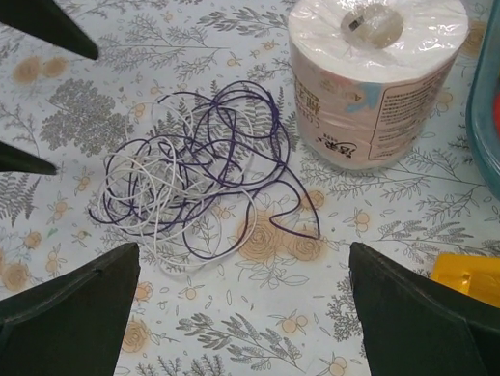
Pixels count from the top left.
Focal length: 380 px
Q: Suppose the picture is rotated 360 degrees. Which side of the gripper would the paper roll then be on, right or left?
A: right
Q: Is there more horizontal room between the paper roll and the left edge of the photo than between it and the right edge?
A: yes
